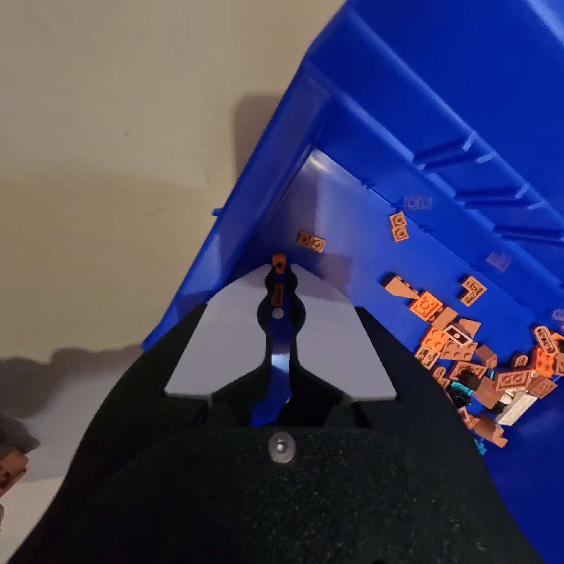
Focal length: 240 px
Prompt: In three-dimensional space, how far apart are pixel (280, 357) and pixel (109, 272) in m?
Response: 0.129

Prompt: What's the depth to pixel (281, 271) in m?
Response: 0.144

Prompt: Which lies at a shorter distance from the camera: pixel (280, 357) or pixel (537, 180)?
Response: pixel (537, 180)

Prompt: What's the z-distance of pixel (252, 206) from the camera in m?
Response: 0.095

Prompt: Depth of pixel (439, 219) from the viewer in m?
Response: 0.120

